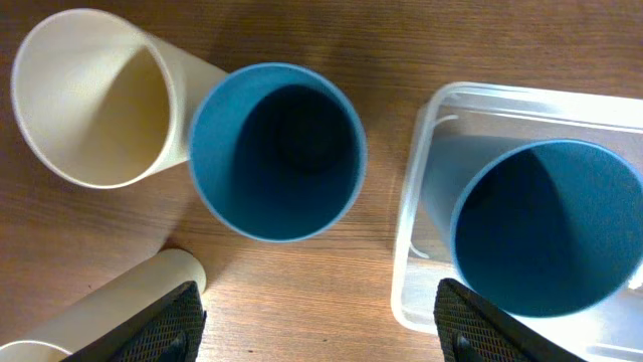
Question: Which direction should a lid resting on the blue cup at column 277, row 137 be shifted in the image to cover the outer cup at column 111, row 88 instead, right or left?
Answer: Left

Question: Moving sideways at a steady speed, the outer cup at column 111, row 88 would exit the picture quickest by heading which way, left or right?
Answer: Left

